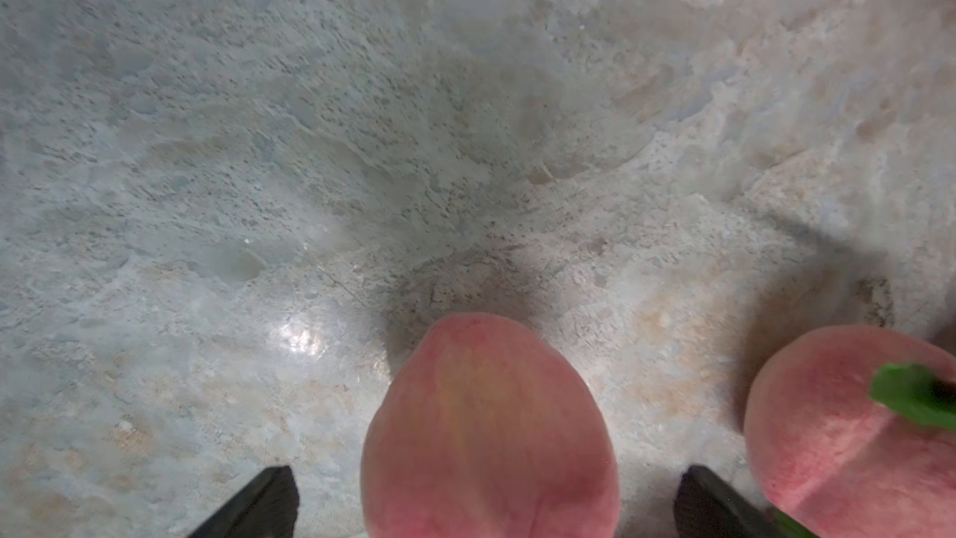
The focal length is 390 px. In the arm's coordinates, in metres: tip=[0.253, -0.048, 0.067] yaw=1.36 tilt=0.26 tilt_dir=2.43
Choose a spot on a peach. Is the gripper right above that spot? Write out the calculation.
Peach: pixel (487, 463)
Spot straight below the gripper: (482, 483)
Error right in the picture: about 0.001 m
Error up in the picture: about 0.006 m
Picture right, in the arm's axes = (cos(yaw), sin(yaw)) = (cos(1.36), sin(1.36)) = (0.209, 0.978)
Picture up, in the arm's axes = (-sin(yaw), cos(yaw)) = (-0.978, 0.209)
Move = error right * picture right + error up * picture up = 0.001 * (0.209, 0.978) + 0.006 * (-0.978, 0.209) = (-0.006, 0.002) m
New position = tip + move = (0.253, -0.048) + (-0.006, 0.002) = (0.247, -0.046) m
Distance to move = sqrt((-0.006)^2 + 0.002^2) = 0.006 m
Lined up (within 0.02 m)? 0.006 < 0.02, so yes
